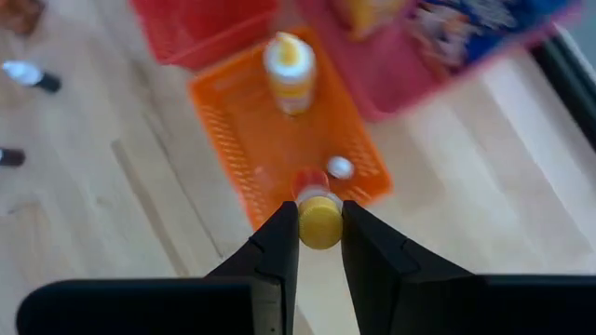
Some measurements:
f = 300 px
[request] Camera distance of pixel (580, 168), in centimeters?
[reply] 28.4 centimeters.
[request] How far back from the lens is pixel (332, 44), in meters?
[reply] 0.301 meters.
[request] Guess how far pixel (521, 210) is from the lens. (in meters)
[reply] 0.283 meters.
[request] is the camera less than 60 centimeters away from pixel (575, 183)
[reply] Yes.
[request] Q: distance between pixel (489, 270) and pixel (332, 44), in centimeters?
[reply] 26.3 centimeters.
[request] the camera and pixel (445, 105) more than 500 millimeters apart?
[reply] No.
